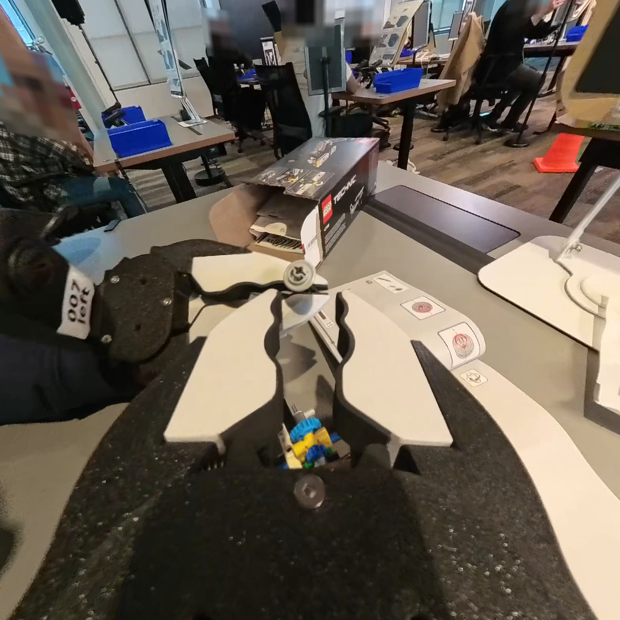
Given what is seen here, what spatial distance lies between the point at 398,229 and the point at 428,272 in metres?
0.119

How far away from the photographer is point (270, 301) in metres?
0.115

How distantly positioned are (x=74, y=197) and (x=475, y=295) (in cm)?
223.7

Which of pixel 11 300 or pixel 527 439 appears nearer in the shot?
pixel 11 300

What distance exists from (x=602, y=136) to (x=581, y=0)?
2751 millimetres

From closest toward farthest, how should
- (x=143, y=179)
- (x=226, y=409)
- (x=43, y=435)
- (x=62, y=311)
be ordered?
(x=226, y=409) → (x=62, y=311) → (x=43, y=435) → (x=143, y=179)

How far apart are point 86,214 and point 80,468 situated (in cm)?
208.3

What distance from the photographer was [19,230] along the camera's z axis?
0.107m

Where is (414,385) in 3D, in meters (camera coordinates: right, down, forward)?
(0.031, 0.022, 0.077)

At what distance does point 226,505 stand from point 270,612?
16 mm

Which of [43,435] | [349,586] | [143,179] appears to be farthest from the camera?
[143,179]

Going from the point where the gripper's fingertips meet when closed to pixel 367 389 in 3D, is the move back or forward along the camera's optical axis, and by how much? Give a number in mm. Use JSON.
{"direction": "back", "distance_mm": 69}

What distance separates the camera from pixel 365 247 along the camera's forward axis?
40.5 centimetres

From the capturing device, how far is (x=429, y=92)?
6.581 feet

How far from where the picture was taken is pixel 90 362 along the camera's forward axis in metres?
0.231

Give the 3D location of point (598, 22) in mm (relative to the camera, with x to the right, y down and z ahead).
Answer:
(278, -278, 251)

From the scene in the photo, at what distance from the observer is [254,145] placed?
4.117 metres

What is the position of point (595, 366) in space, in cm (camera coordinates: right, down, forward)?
(26.0, 5.1, 23.7)

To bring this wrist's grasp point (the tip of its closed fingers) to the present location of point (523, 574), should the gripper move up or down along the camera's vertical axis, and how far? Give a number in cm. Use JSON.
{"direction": "down", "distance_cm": 5.0}

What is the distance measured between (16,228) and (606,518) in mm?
354

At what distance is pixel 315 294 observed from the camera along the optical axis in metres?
0.168

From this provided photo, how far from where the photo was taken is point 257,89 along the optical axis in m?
3.663

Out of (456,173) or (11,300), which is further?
(456,173)

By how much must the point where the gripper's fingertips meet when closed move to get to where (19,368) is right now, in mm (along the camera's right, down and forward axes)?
(-248, 59, 78)

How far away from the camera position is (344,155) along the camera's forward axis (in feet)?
1.404

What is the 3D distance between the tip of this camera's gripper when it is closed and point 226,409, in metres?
0.086

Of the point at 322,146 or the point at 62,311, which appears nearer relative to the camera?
the point at 62,311
